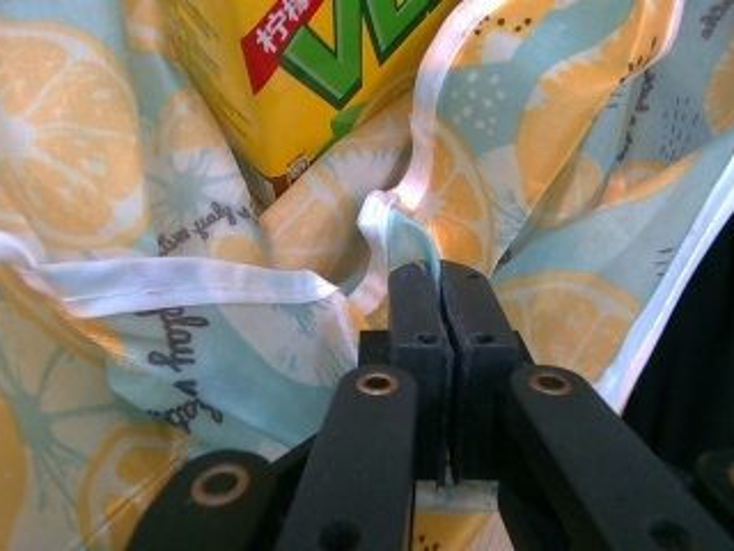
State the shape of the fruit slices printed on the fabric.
Round, like wheels with wedge segments
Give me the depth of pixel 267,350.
10.1 centimeters
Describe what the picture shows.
A black gripper pinches the white-trimmed edge of a light blue fabric printed with orange citrus slices, with a yellow package with green lettering partly visible behind it.
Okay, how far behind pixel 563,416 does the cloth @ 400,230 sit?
4.6 centimeters
